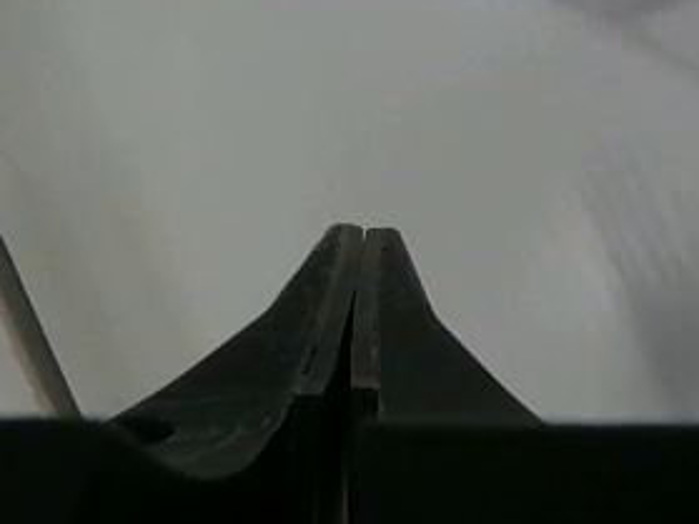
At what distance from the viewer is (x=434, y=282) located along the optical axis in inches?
10.33

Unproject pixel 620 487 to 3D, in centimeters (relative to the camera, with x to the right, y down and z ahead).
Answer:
(0.9, 0.7, 3.3)

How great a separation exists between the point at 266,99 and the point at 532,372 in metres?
0.102

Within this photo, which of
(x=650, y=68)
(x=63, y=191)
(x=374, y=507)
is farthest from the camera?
(x=63, y=191)

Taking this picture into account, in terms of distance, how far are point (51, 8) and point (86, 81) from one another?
0.085ft

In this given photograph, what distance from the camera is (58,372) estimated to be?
0.377 m

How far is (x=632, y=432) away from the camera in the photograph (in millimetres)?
34

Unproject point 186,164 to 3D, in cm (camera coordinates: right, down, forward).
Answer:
(-4.9, -3.0, 29.9)

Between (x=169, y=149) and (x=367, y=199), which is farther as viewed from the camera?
(x=169, y=149)

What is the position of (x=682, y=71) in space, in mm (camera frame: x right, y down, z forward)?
(71, -40, 204)

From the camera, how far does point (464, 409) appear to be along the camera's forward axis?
0.082 metres

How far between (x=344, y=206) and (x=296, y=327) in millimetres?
168

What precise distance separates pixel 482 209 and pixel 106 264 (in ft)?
0.487

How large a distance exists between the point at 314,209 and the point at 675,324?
10.3cm

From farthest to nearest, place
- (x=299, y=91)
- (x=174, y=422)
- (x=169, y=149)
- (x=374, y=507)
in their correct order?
(x=169, y=149) → (x=299, y=91) → (x=174, y=422) → (x=374, y=507)

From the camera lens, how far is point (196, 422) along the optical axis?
8.0 cm

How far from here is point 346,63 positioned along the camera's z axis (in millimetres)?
252

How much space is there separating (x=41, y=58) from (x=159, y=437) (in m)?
0.272

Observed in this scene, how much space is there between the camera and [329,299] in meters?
0.112

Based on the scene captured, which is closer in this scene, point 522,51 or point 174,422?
point 174,422

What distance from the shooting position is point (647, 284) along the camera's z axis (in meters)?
0.227

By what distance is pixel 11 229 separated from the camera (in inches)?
14.34
